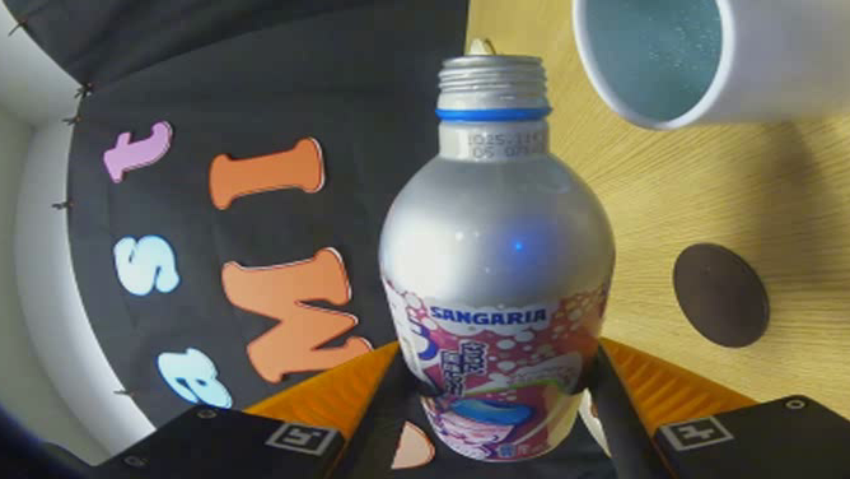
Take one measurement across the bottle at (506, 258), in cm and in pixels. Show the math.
Real span ≈ 5.9 cm
Edge pixels: (382, 235), (610, 278)
Apparent span = sqrt((610 - 382)^2 + (278 - 235)^2) = 232 px
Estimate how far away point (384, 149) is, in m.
0.729
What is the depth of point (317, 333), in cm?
67.7
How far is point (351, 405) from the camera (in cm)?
9.5
